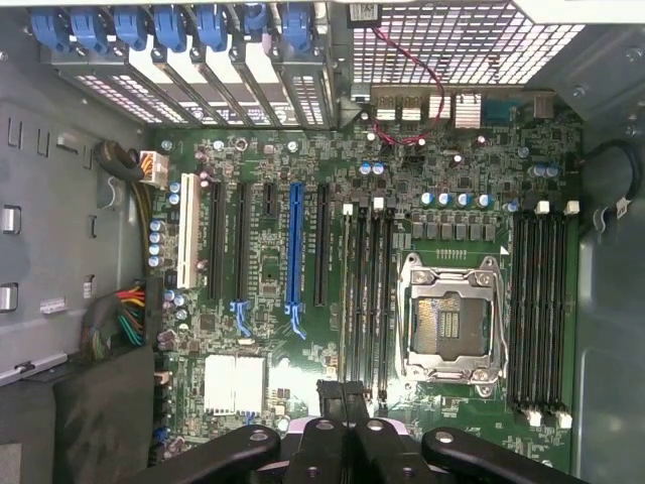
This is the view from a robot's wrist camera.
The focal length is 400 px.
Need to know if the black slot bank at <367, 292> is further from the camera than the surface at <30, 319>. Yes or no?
yes
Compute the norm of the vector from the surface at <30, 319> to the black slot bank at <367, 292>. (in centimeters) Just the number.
20.8
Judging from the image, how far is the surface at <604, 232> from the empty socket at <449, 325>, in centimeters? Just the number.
12.0
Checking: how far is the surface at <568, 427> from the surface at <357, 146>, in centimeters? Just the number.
24.7
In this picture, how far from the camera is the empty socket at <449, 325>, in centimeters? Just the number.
29.0
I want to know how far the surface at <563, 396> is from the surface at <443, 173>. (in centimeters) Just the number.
18.3
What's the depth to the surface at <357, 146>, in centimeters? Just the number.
30.0
